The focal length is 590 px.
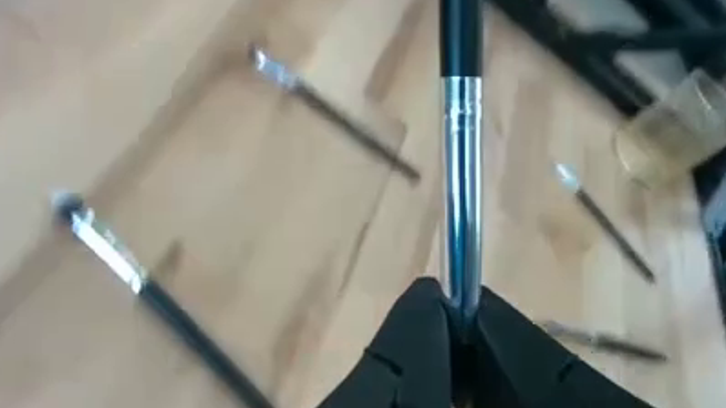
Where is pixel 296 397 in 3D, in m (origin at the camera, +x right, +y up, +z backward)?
(-0.030, -0.090, -0.275)

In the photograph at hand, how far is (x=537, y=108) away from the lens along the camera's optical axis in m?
0.56

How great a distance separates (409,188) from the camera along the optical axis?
399mm

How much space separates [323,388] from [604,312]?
25.6 cm

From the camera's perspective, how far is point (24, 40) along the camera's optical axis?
30.4 cm

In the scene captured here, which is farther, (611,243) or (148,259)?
(611,243)

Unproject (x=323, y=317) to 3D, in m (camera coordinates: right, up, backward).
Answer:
(-0.020, -0.059, -0.307)

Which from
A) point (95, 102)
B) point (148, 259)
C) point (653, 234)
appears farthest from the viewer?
point (653, 234)

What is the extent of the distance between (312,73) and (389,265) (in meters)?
0.15

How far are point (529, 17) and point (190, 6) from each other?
1.312 ft

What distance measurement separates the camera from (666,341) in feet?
1.52

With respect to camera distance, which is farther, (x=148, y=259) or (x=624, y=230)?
(x=624, y=230)

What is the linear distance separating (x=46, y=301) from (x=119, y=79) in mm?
131

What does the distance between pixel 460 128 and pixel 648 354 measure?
426mm

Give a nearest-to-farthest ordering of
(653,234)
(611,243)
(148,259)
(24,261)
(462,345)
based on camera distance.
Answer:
(462,345)
(24,261)
(148,259)
(611,243)
(653,234)

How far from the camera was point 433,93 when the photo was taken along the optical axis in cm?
47.7

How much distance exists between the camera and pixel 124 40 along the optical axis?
339 mm

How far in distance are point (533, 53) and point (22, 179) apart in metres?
0.51

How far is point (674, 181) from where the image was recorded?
650 mm

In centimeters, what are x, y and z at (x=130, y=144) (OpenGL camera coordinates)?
(-11.5, 3.0, -30.3)

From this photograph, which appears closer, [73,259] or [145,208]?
[73,259]

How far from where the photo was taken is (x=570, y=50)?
65.0 cm

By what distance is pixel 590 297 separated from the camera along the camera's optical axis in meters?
0.44
